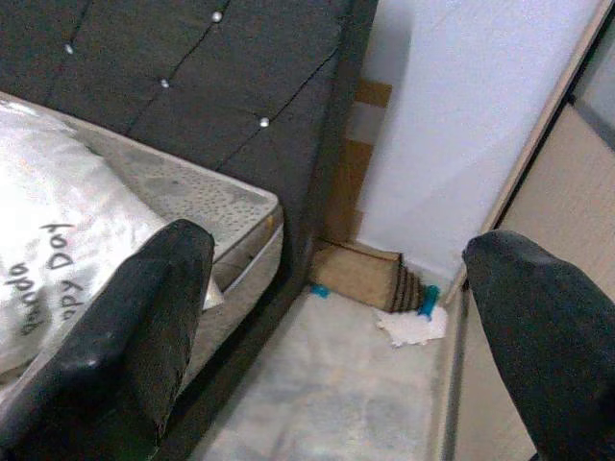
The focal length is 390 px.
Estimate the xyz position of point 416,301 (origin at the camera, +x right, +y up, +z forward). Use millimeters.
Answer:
(350, -244, 1254)

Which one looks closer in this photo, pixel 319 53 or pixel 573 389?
pixel 573 389

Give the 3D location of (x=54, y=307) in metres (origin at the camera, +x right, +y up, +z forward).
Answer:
(-0.288, -0.094, 0.442)

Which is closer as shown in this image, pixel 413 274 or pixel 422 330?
pixel 422 330

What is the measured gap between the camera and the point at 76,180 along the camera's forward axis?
21.70 inches

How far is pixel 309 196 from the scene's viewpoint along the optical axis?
0.940 meters

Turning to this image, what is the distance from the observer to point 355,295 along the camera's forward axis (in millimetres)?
1247

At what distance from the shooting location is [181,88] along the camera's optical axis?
920mm

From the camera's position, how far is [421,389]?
102.3 cm

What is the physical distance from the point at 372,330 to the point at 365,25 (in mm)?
815

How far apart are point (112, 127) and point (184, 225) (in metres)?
1.101

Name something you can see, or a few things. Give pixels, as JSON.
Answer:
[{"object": "brown basket", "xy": [361, 275]}]

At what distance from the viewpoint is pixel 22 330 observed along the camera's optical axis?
16.90 inches

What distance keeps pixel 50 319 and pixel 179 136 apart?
0.628m

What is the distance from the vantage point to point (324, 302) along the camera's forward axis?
1.226 meters

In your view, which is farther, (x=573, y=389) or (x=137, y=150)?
(x=137, y=150)

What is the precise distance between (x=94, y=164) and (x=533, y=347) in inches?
26.33

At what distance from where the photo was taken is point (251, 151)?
92.0cm
